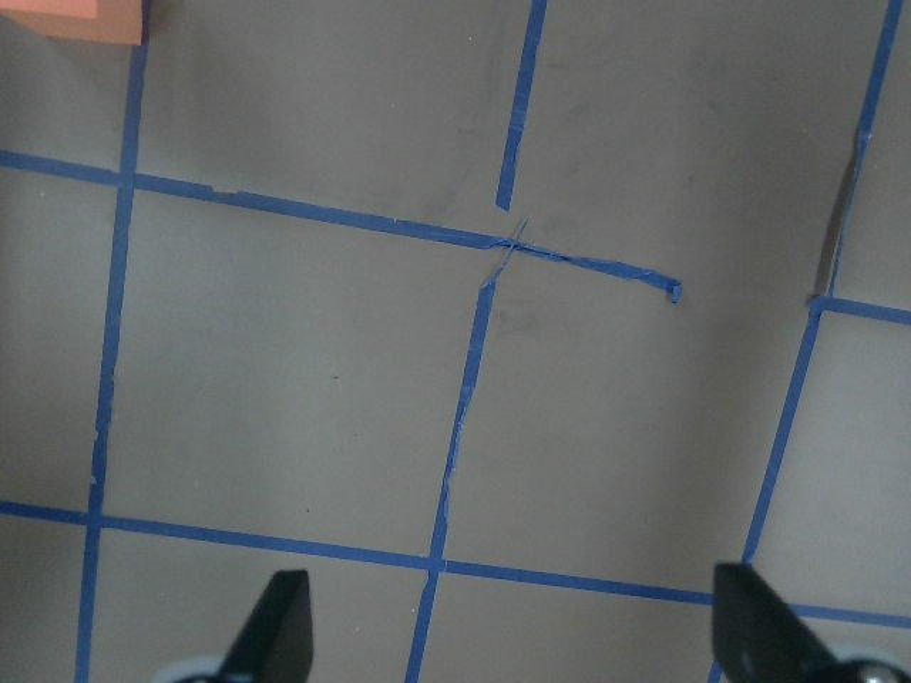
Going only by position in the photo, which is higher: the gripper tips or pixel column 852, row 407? pixel column 852, row 407
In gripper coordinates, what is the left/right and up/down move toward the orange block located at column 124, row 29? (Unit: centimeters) left 21.3 centimeters, up 22.0 centimeters
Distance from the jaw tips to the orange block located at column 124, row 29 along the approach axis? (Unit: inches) 10.0 inches
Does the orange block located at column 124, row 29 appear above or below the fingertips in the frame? above
